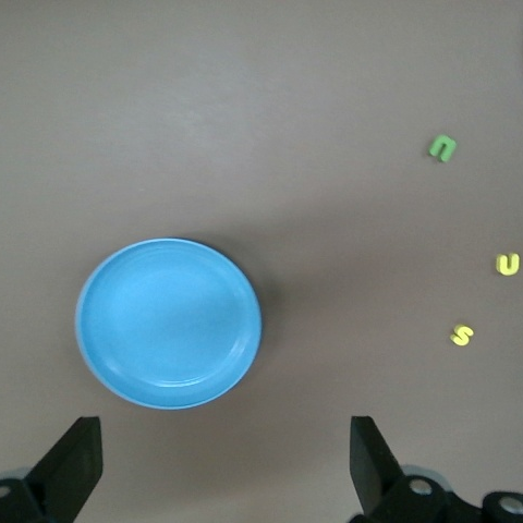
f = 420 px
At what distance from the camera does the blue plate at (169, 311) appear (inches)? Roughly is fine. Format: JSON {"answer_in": 19}
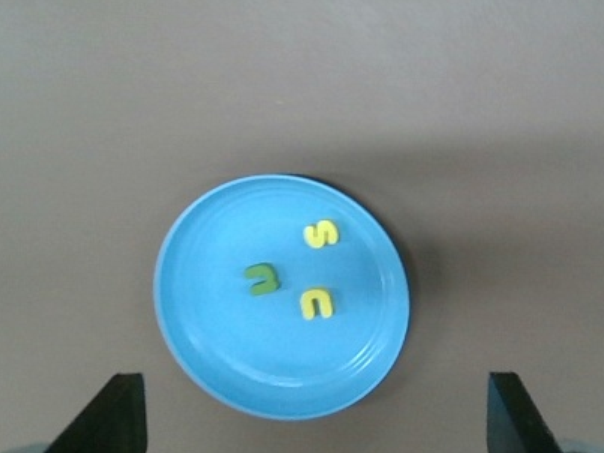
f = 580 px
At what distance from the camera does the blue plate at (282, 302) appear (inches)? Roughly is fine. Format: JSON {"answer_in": 18}
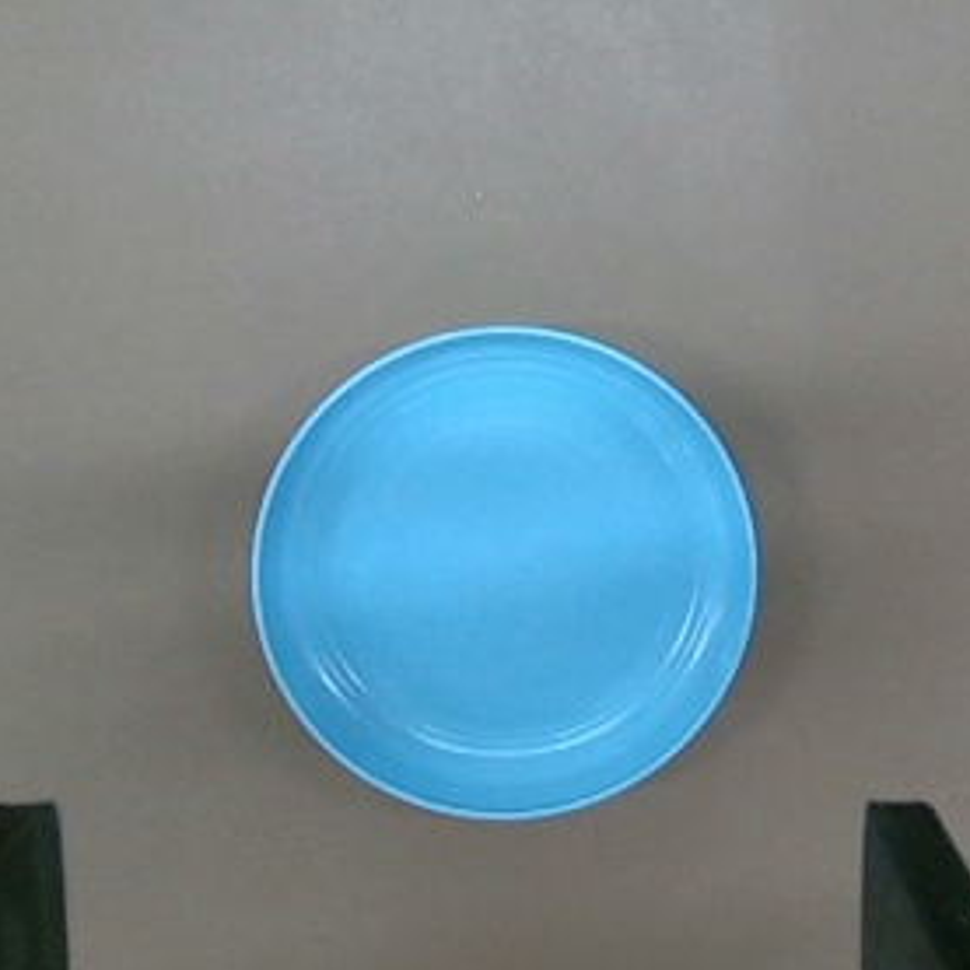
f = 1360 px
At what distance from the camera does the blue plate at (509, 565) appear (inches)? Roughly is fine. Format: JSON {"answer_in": 22}
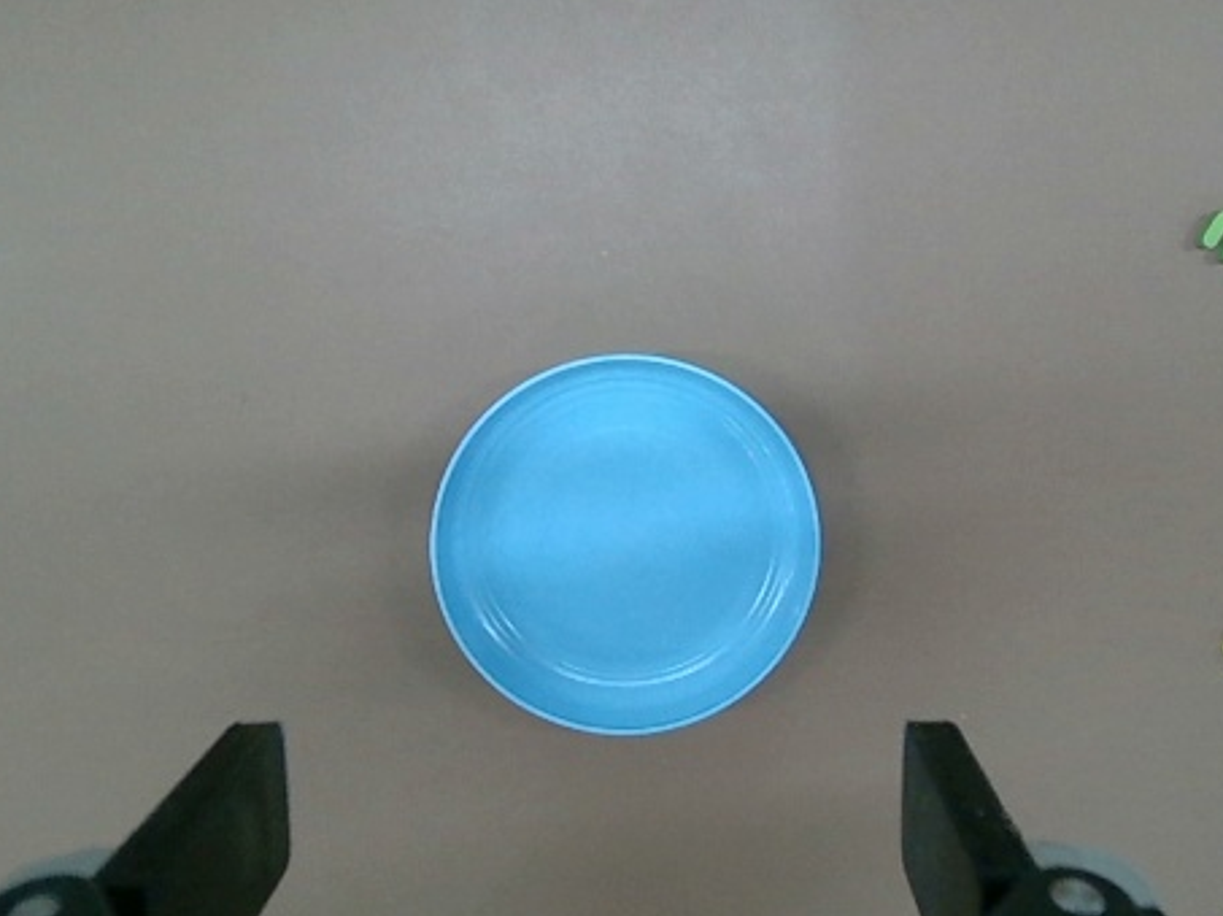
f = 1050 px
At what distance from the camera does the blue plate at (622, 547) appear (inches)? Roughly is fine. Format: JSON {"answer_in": 22}
